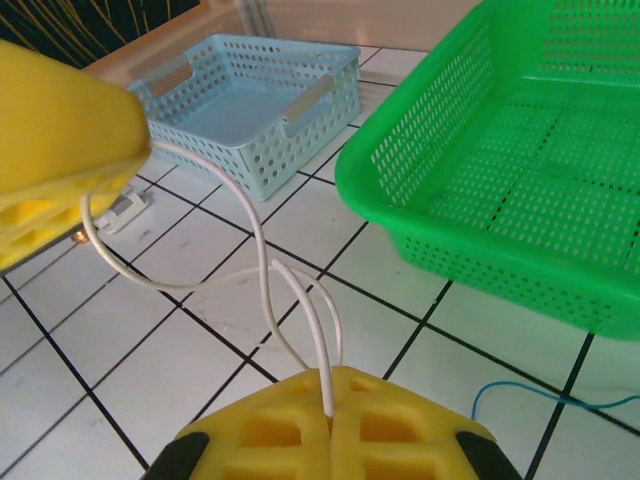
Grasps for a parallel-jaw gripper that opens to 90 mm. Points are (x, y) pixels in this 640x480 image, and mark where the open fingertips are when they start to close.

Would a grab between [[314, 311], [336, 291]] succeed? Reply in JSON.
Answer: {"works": true}

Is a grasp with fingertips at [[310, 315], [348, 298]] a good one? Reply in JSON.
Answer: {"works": true}

